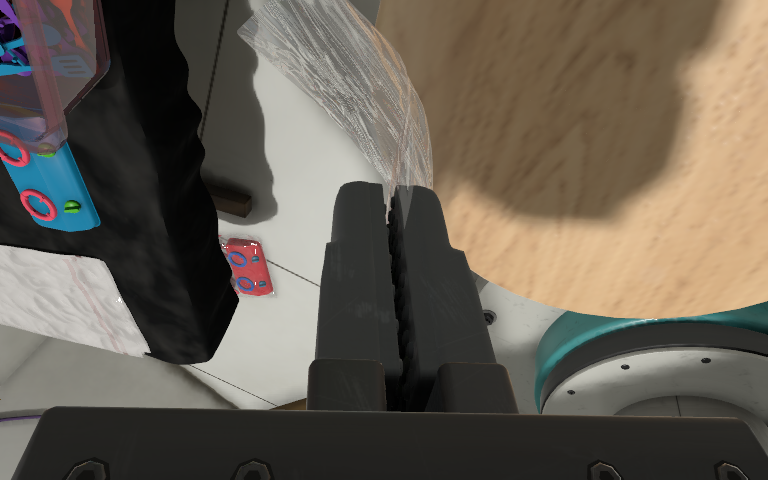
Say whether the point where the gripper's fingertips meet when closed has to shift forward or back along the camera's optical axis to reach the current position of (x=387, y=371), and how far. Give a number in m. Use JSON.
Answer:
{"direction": "back", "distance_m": 0.051}

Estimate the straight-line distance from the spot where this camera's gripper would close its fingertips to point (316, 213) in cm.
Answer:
57.8

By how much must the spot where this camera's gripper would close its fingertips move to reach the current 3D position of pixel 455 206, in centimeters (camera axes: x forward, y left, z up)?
(14.1, -4.0, 1.9)

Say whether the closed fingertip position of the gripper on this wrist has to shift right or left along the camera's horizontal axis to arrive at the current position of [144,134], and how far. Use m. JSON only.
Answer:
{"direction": "left", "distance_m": 0.168}

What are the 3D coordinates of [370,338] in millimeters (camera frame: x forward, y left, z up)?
(83, 2, -16)

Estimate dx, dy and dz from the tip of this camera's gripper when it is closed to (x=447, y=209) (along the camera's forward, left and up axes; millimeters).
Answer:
(144, -36, 17)

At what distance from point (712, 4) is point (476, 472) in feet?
0.673

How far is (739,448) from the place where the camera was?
0.070 m

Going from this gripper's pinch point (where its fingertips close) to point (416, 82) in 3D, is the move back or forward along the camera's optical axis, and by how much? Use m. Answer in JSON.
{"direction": "forward", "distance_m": 0.103}

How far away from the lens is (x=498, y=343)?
0.706 metres

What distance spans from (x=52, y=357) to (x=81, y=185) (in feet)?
2.148

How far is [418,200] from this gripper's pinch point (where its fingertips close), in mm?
22

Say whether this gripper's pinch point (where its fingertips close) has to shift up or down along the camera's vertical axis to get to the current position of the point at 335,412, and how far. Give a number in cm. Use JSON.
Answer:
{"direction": "down", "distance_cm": 2.2}

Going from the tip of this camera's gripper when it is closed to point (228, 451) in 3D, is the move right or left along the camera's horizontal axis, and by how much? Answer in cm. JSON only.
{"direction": "left", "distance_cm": 1.7}

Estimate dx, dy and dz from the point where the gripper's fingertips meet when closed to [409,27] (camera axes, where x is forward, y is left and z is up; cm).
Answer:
(8.8, -1.2, 9.2)

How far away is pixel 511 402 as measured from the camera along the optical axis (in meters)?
0.077

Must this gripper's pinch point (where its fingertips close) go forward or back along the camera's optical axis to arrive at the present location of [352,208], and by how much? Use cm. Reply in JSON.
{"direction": "back", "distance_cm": 2.3}

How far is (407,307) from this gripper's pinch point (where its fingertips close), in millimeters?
40

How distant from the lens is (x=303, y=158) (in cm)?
64.8

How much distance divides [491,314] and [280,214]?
0.321 metres
